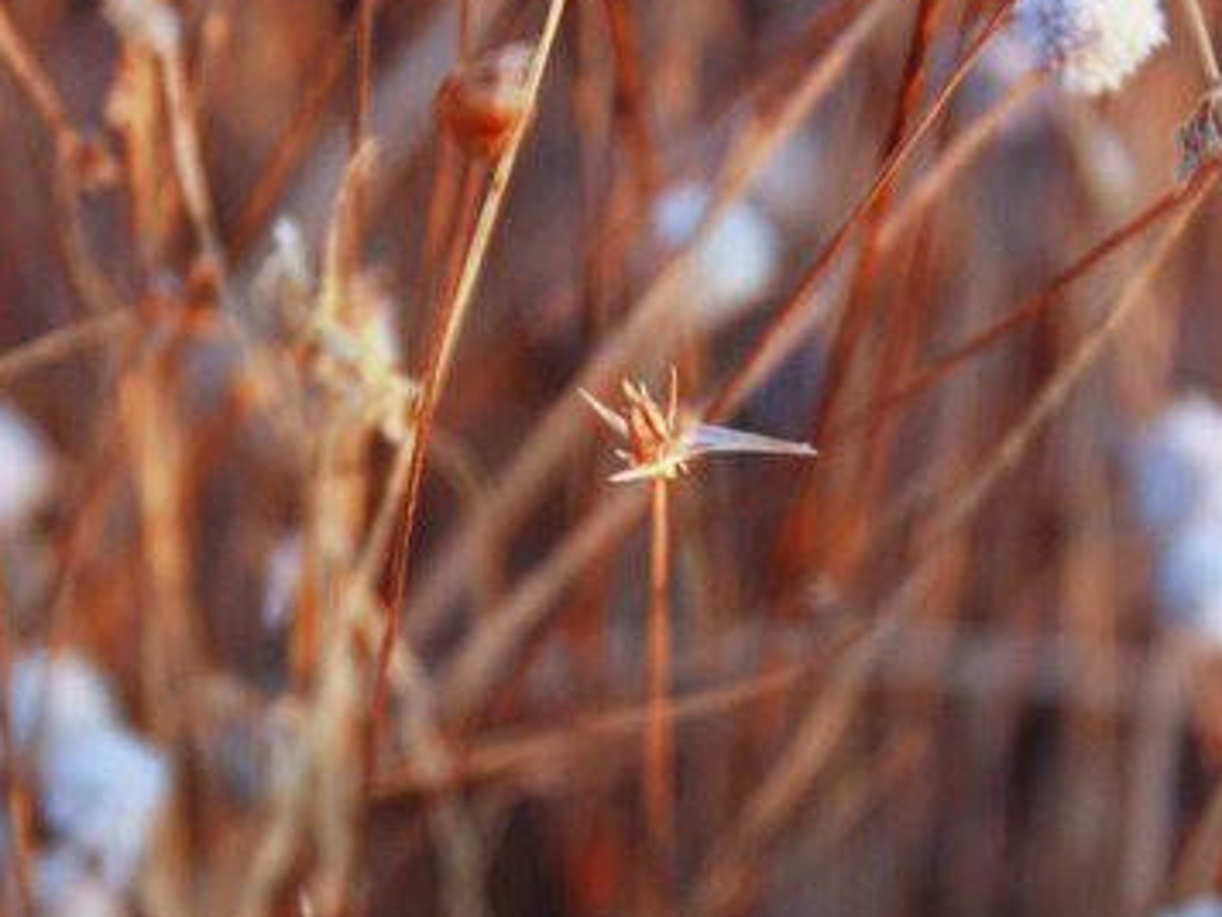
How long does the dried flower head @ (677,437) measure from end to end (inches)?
about 0.5 inches

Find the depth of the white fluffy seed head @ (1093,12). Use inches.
about 8.0 inches

